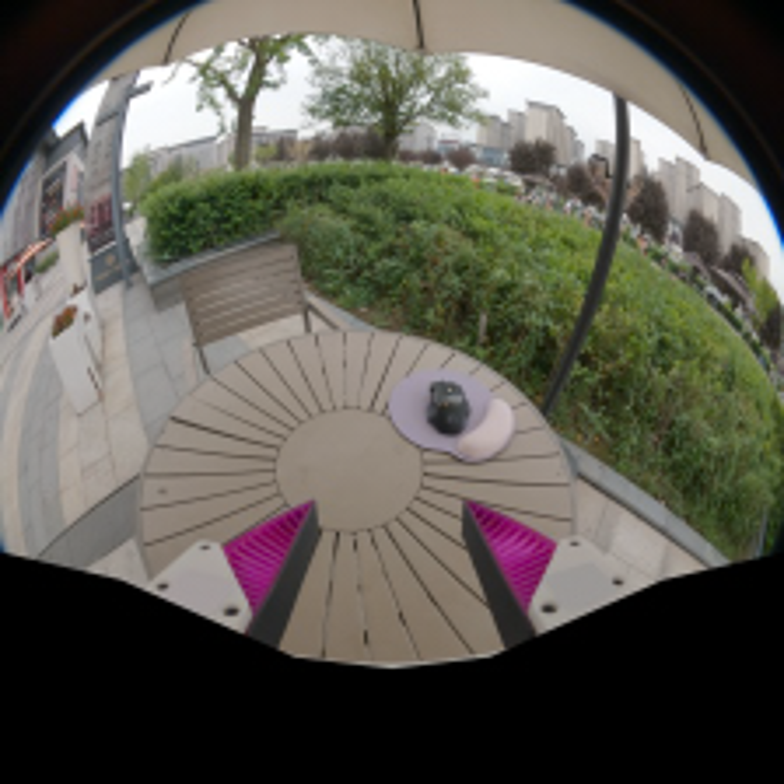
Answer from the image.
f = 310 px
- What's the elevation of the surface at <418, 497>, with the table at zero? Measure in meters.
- 0.000 metres
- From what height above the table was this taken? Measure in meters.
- 0.433 metres
